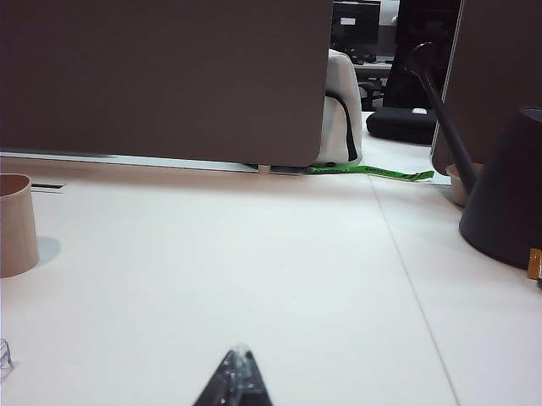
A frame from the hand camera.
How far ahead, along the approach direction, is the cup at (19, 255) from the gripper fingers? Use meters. 0.249 meters.
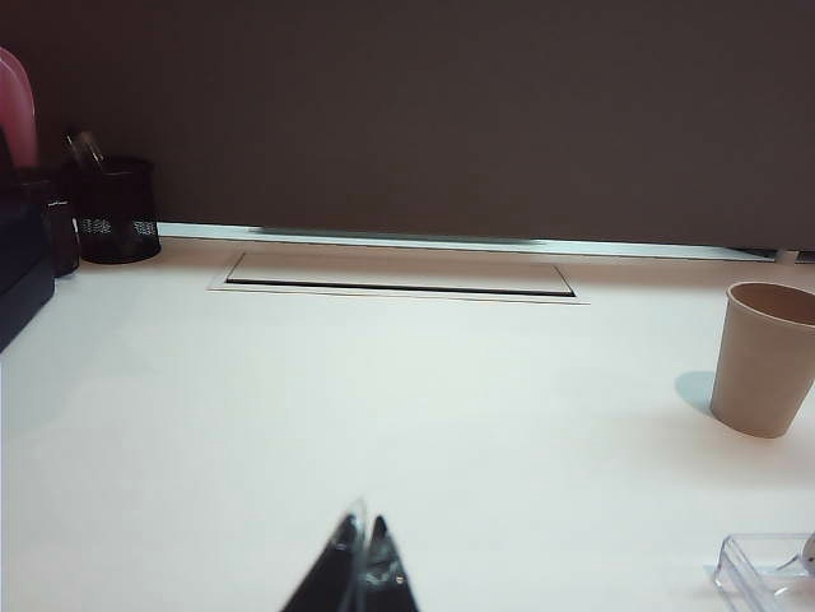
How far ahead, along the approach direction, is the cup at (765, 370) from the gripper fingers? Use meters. 0.253 meters.
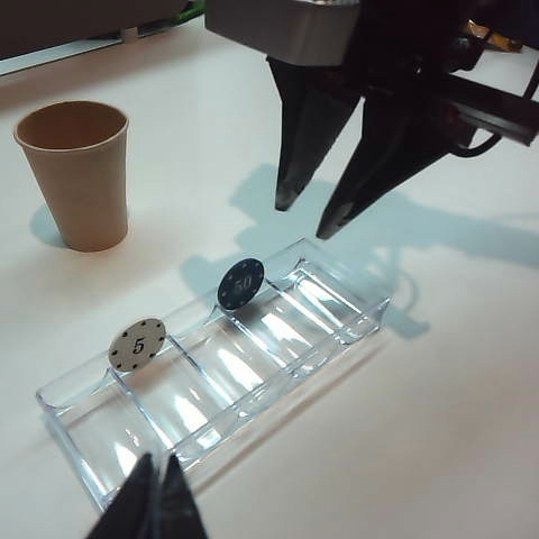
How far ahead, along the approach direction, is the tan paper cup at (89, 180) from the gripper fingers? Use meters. 0.265 meters.
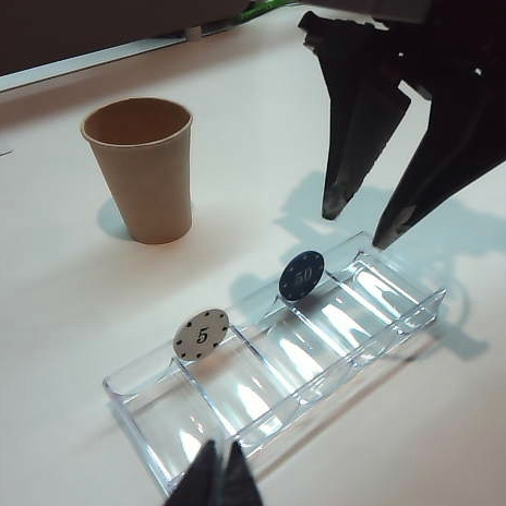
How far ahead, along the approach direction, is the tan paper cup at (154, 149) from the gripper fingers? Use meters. 0.258 meters.
